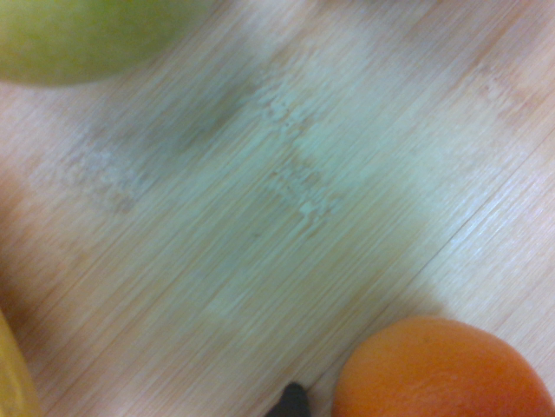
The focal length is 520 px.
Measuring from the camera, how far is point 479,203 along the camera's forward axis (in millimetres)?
163

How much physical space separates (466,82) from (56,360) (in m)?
0.143

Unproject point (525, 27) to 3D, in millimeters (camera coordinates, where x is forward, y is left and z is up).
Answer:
(159, -74, 54)

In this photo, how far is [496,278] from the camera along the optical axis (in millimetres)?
166

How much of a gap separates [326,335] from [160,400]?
5.2cm

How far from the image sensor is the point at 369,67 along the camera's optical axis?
15.4 cm

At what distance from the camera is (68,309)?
14.9cm

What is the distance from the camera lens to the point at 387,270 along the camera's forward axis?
160 mm

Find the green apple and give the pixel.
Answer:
[88, 36]

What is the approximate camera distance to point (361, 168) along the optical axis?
0.512 ft

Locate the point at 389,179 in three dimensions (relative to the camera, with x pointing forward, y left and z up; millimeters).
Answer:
(158, -34, 9)

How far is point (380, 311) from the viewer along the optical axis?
0.161 metres

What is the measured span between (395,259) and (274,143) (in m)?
0.051

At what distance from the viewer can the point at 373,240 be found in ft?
0.521
